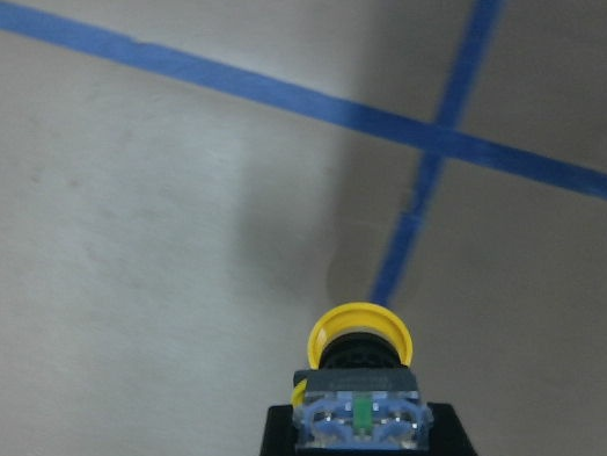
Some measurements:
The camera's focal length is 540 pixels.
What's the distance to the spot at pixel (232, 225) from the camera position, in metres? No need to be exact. 0.22
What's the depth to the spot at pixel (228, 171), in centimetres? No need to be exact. 21
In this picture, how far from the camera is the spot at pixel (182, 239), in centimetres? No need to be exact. 22
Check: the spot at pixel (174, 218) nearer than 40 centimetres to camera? Yes.
